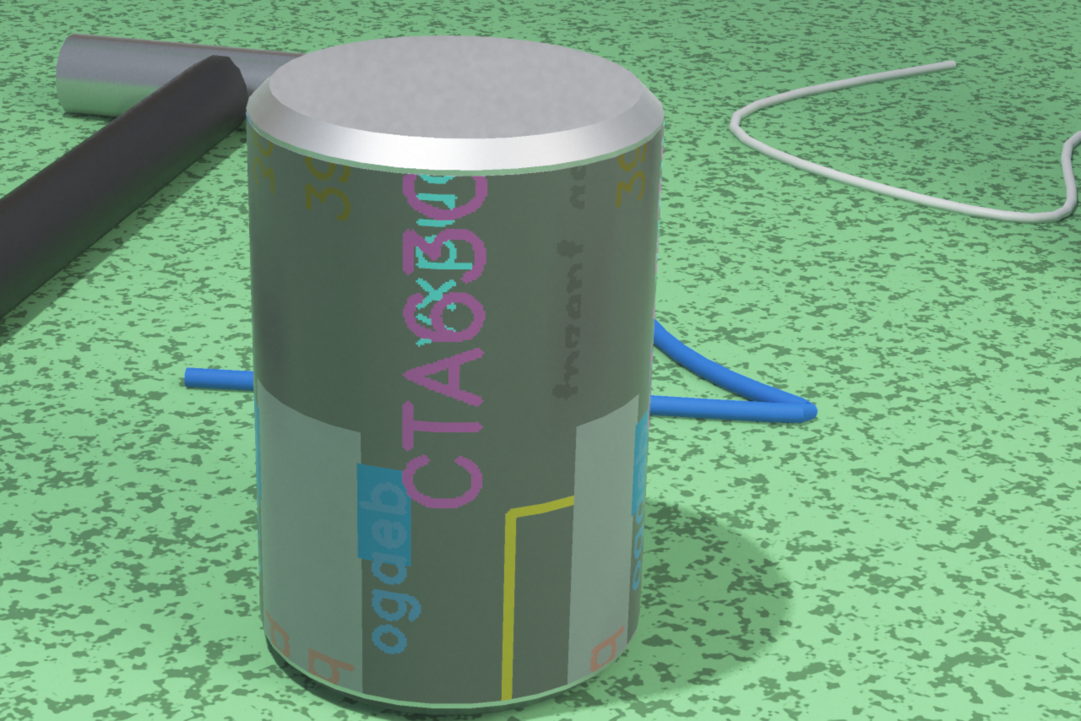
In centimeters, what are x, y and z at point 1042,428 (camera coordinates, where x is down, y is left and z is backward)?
(1.6, -12.0, -52.3)

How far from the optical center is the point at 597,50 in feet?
2.73

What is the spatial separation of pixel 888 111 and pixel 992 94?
0.05 m

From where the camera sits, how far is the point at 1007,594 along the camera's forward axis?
17.60 inches

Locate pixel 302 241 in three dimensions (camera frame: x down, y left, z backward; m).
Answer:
(-0.020, 0.040, -0.369)

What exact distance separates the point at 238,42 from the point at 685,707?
1.587 feet

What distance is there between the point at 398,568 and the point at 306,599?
0.074 ft

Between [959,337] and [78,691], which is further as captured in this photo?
[959,337]

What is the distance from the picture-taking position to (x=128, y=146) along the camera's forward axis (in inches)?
24.83

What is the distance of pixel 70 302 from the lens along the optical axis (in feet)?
1.91

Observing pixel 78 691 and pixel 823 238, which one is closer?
pixel 78 691

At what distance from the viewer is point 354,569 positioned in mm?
387

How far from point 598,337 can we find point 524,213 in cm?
3.0

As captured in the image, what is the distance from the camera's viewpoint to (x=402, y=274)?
1.188 feet

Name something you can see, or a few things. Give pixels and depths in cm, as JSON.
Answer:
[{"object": "hammer", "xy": [125, 146], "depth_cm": 63.0}]

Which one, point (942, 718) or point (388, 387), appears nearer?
point (388, 387)

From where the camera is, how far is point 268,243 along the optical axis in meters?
0.38

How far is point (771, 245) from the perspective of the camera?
0.64 metres
